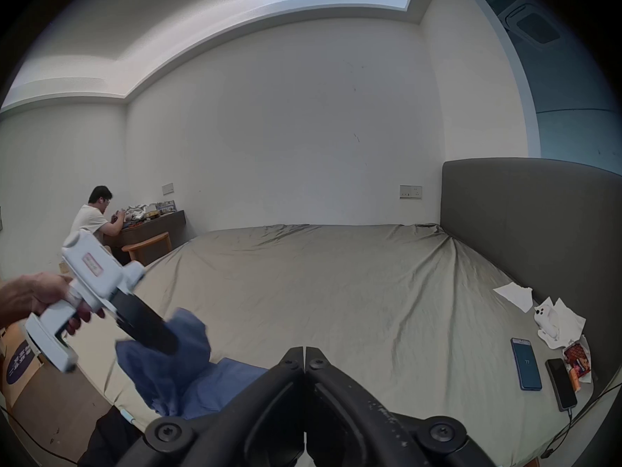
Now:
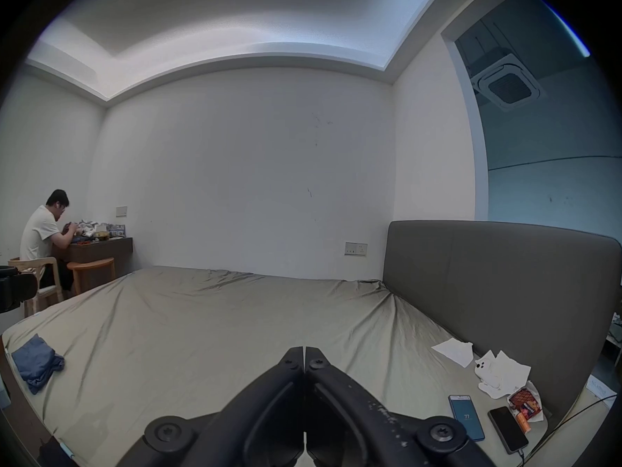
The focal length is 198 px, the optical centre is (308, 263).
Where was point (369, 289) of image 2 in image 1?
[427, 232]
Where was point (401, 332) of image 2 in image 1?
[463, 273]
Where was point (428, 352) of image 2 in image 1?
[491, 294]
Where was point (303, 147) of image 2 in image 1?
[341, 94]
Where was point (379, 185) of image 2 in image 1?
[427, 125]
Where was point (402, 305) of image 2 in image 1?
[462, 248]
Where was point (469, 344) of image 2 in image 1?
[529, 290]
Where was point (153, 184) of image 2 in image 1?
[195, 156]
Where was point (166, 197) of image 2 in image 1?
[211, 165]
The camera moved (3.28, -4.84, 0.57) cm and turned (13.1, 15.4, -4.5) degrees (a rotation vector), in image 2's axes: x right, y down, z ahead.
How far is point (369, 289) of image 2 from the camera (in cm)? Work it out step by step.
Match in image 1: (427, 232)
Lens distortion: too large to triangulate
Estimated depth: about 133.5 cm
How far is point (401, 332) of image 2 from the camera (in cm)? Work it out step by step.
Match in image 1: (463, 273)
Lens distortion: too large to triangulate
Estimated depth: about 74.6 cm
